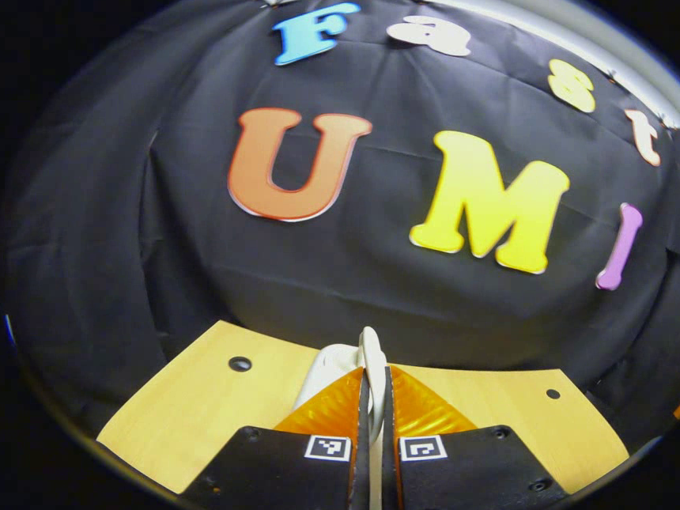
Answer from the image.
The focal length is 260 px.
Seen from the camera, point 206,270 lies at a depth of 563 mm.
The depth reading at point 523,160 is 412 mm.
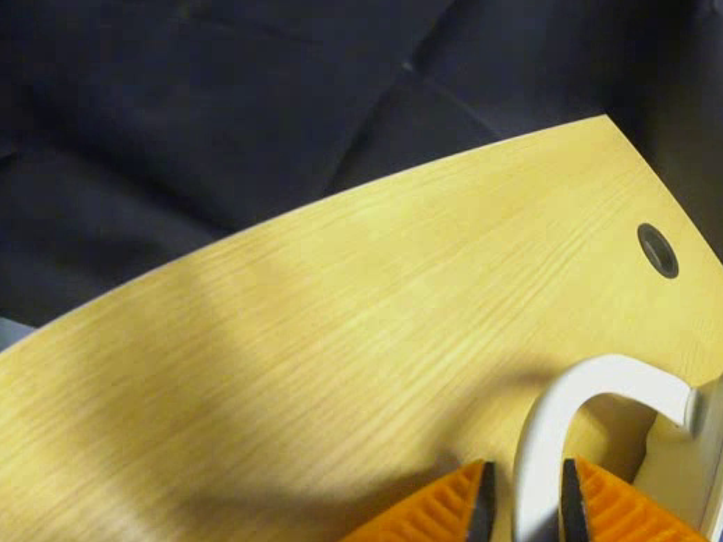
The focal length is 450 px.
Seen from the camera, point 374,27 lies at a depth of 390 mm.
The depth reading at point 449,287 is 169 mm.
